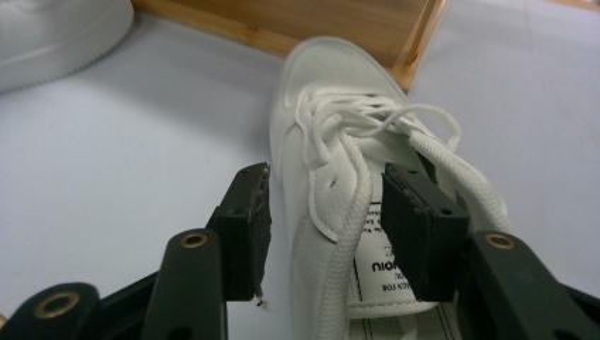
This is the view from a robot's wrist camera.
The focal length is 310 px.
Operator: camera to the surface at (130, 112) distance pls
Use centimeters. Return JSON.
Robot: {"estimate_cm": 26.0}
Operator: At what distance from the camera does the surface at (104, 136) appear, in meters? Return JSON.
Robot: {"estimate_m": 0.246}
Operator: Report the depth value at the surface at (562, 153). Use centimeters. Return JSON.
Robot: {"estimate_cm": 24.0}
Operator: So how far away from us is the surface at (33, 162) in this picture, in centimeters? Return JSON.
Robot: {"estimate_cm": 23.2}
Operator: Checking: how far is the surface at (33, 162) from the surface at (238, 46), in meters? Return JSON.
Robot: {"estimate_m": 0.199}
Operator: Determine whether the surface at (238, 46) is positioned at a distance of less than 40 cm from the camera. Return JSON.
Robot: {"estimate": true}
